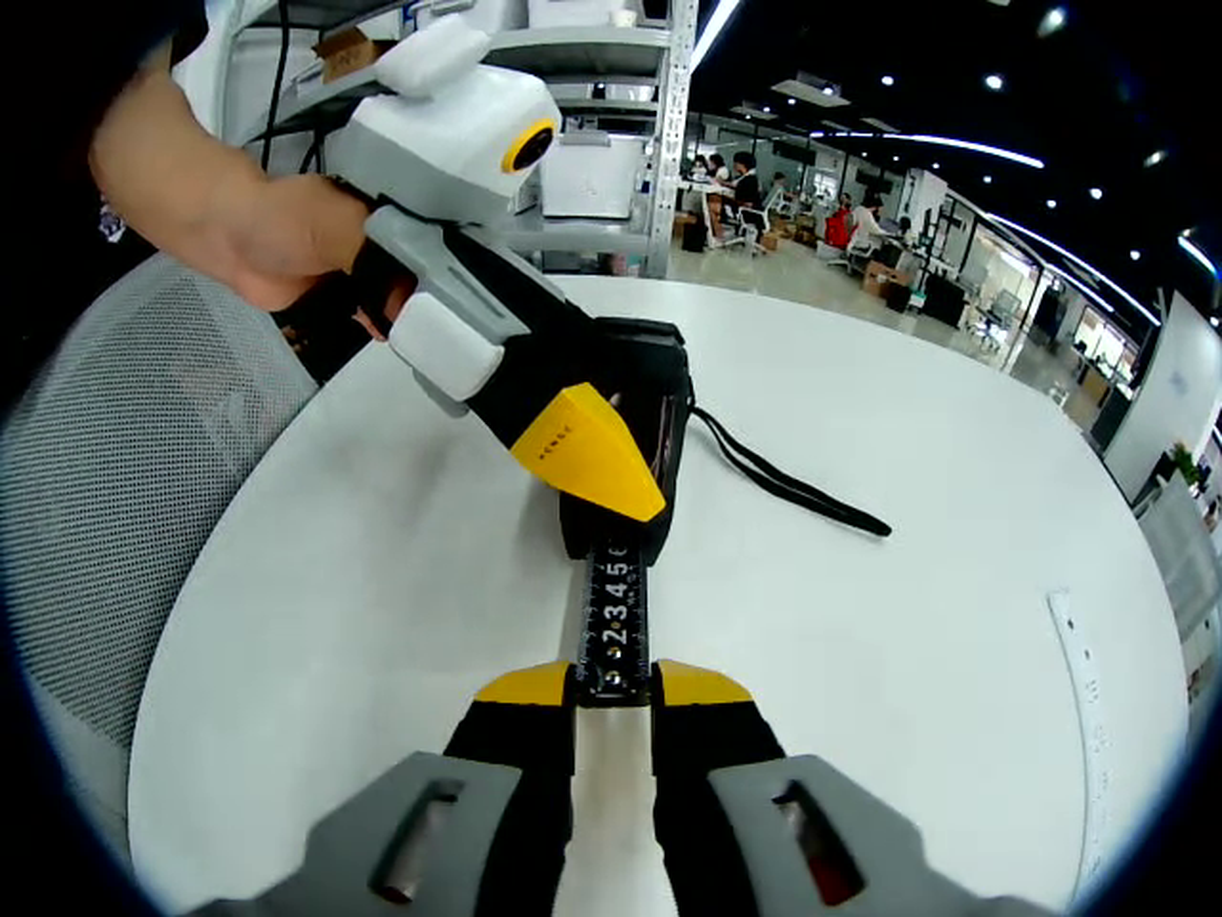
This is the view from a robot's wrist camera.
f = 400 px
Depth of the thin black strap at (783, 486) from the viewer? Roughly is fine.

21 centimetres from the camera.

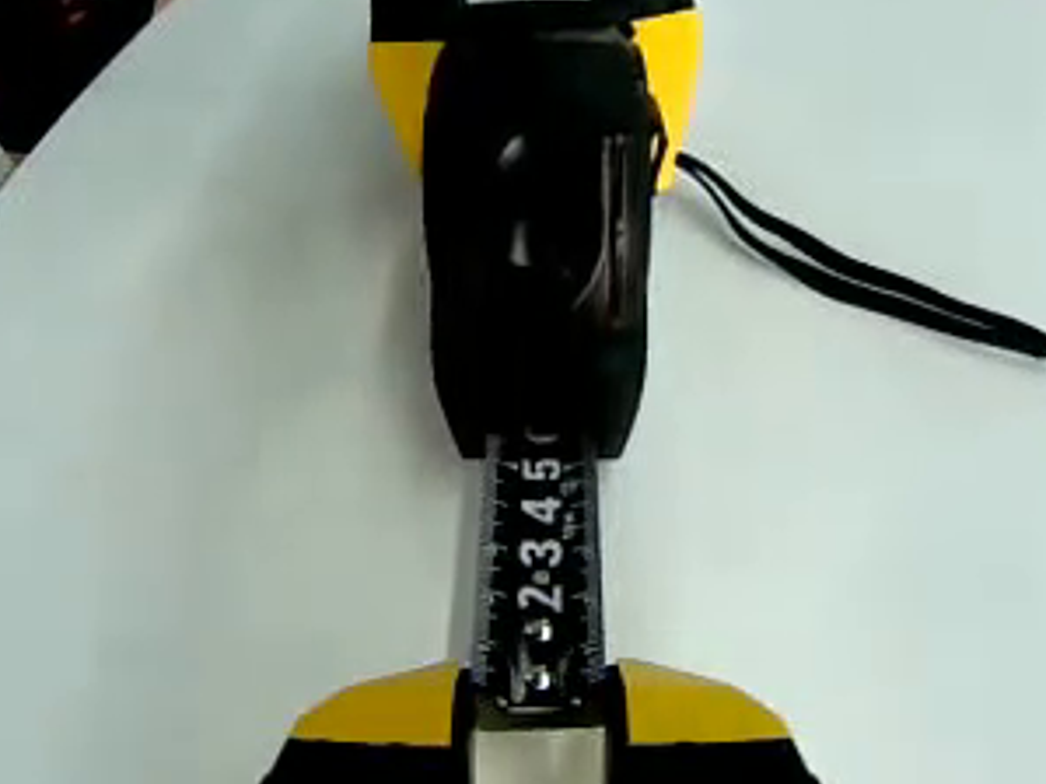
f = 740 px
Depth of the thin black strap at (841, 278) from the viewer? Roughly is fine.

21 centimetres from the camera.

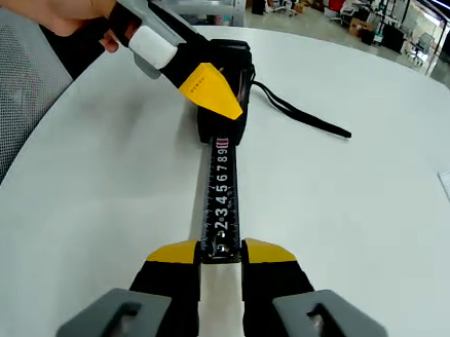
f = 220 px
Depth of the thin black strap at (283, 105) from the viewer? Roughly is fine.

26 centimetres from the camera.

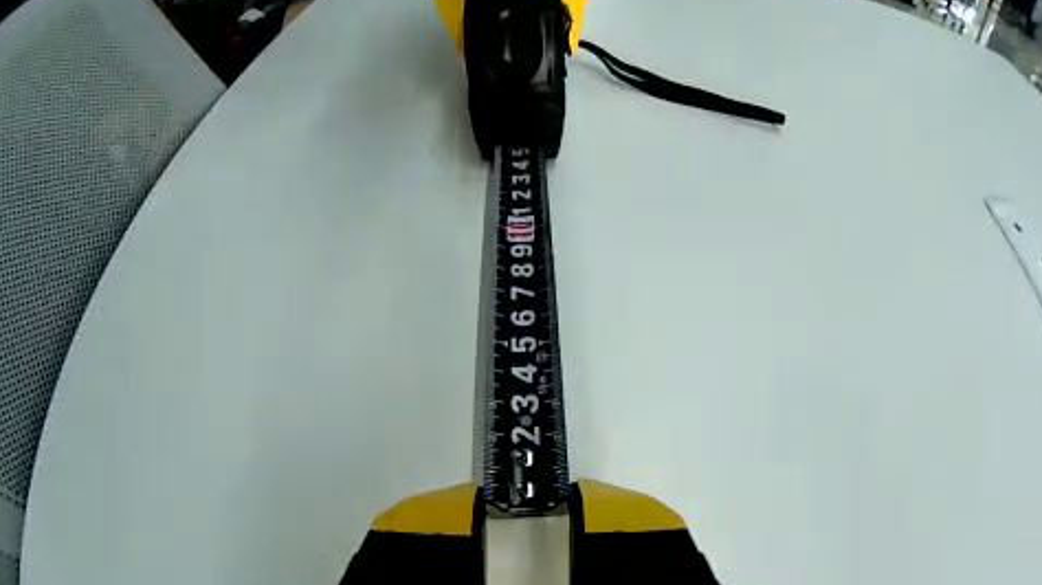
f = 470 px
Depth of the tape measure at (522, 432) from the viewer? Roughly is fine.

13 centimetres from the camera.

